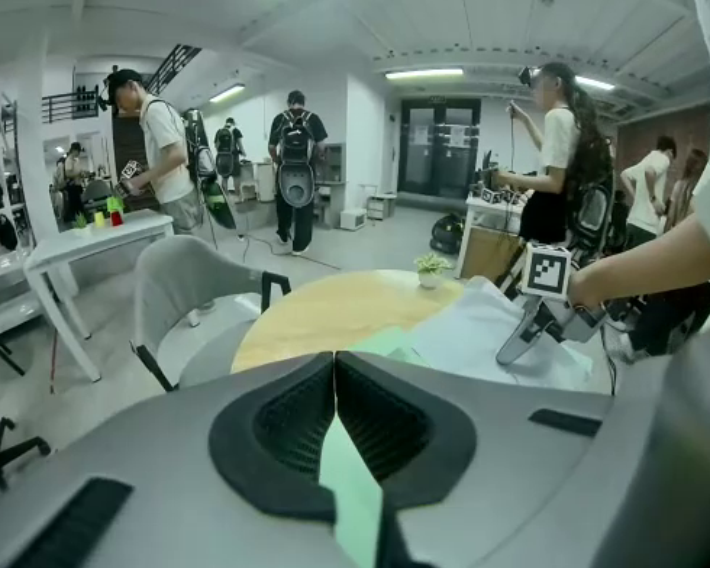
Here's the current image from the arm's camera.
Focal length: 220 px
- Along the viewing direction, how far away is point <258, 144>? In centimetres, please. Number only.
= 341.0
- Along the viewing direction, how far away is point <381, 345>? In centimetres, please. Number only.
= 35.2
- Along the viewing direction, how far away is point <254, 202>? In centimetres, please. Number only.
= 351.9
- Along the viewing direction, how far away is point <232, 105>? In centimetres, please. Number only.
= 321.9
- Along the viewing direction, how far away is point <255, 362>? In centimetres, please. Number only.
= 33.5
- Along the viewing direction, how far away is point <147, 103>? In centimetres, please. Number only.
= 60.7
